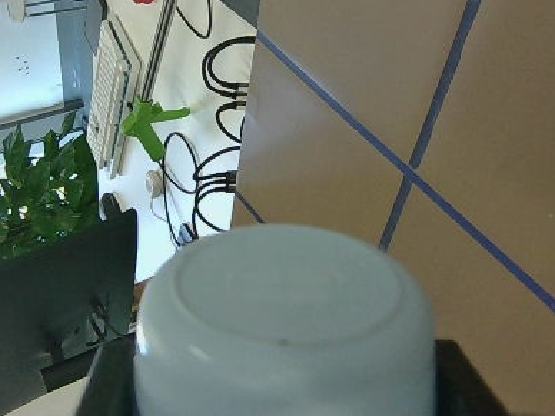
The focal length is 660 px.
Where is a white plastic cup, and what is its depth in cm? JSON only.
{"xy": [286, 336], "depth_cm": 11.3}
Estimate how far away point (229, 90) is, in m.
0.90
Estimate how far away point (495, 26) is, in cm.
44.8
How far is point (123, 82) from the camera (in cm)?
125.1
